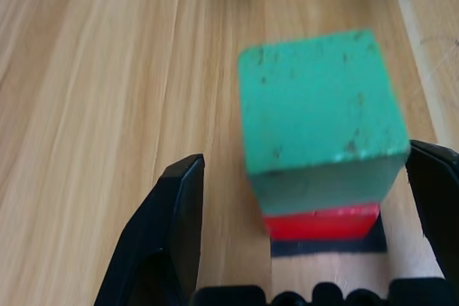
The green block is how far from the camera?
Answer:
~3.6 inches
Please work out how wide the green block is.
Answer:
~1.5 inches
